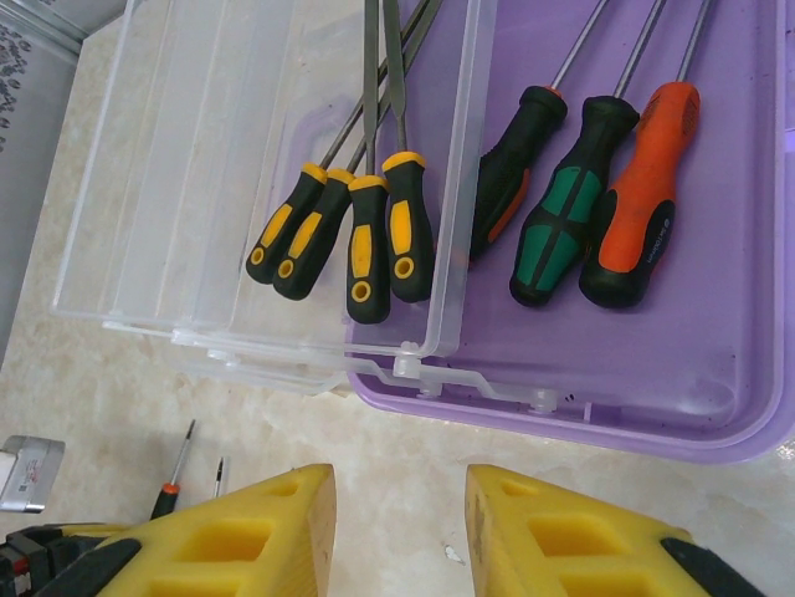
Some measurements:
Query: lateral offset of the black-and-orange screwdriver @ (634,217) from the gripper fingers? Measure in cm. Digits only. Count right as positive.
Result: +9.5
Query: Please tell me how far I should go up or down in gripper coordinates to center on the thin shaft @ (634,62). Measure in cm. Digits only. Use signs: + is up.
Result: +7.5
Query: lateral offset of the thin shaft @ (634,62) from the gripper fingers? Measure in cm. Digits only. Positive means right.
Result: +11.1
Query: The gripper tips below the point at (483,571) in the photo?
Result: no
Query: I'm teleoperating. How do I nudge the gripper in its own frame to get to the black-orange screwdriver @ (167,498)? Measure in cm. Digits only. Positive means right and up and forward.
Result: [-16.5, -20.4, +18.4]
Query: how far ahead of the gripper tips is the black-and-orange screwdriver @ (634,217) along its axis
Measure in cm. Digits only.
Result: 12.1
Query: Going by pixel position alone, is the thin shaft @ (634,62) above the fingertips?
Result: yes
